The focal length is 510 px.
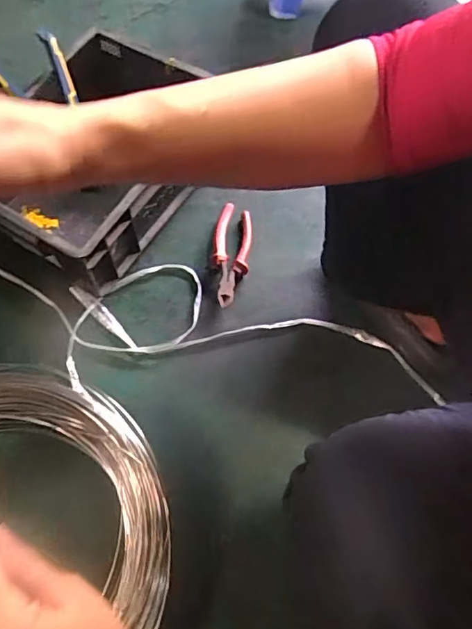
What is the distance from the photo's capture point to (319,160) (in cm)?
32.5

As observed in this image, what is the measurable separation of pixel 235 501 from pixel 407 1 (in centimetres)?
52.6

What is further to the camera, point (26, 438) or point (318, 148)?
point (26, 438)

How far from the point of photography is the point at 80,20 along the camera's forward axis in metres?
0.979

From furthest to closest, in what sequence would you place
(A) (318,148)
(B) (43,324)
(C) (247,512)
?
(B) (43,324)
(C) (247,512)
(A) (318,148)

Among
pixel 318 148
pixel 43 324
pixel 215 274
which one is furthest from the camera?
pixel 215 274

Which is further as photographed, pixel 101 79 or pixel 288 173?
pixel 101 79

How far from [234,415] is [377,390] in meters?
0.194

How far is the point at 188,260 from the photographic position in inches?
29.01

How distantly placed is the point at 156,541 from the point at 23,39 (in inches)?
35.47

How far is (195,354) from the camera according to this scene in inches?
27.34

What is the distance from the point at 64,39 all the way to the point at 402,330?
82.8 centimetres

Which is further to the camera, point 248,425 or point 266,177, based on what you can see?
point 248,425

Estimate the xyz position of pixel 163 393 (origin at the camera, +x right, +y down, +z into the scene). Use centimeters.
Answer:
(-10.2, 11.2, 67.6)

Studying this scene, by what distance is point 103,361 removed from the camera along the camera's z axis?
2.221ft

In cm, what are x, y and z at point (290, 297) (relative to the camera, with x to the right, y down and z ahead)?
(7.4, -1.9, 75.1)

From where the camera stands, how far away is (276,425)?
2.195ft

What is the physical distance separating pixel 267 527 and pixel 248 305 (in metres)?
0.301

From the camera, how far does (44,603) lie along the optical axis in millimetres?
269

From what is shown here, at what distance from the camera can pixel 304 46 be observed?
98.9 cm

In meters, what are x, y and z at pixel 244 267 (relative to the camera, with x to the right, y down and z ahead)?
(0.006, -0.060, 0.719)

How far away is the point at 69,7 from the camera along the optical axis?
96.7cm

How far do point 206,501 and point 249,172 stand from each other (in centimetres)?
43.5
